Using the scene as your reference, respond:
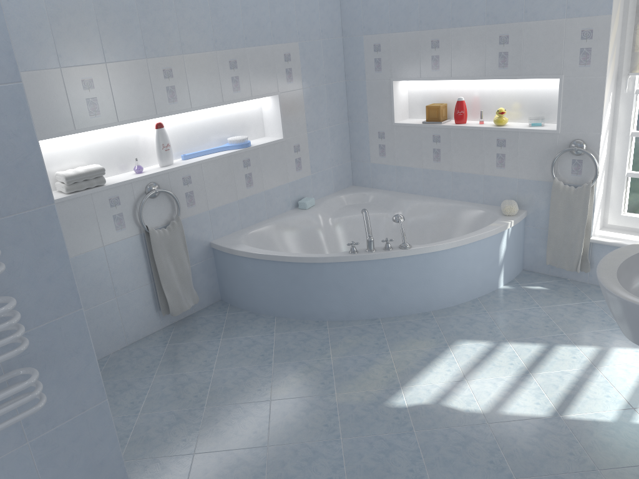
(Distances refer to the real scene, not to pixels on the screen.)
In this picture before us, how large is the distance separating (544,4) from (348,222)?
1972 mm

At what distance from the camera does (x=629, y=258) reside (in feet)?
6.75

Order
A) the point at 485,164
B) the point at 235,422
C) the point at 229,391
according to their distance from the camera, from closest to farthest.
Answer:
1. the point at 235,422
2. the point at 229,391
3. the point at 485,164

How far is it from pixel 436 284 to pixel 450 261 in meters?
0.17

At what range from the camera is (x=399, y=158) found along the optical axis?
4.40 m

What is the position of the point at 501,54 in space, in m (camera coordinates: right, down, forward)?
(1.18, -1.20, 3.59)

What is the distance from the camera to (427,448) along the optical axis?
2.39 metres

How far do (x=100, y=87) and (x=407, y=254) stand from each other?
1.99 m

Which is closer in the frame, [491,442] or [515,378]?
[491,442]

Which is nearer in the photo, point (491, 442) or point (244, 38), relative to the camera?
point (491, 442)

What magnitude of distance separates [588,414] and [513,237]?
1.46 metres

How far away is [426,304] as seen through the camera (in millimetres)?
3499

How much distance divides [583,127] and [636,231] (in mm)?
789

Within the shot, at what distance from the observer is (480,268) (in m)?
3.57

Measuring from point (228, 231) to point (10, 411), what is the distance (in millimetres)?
2385

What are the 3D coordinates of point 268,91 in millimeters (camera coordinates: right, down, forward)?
(-362, -1054, 3935)

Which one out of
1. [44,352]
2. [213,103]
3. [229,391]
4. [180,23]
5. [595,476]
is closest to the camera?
[44,352]

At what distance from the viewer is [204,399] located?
2861 mm

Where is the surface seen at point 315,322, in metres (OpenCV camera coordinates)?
(-0.03, 0.53, 3.52)

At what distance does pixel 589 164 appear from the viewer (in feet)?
11.3

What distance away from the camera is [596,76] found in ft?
10.7

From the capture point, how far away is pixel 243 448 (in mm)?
2493

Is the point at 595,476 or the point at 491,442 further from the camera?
the point at 491,442
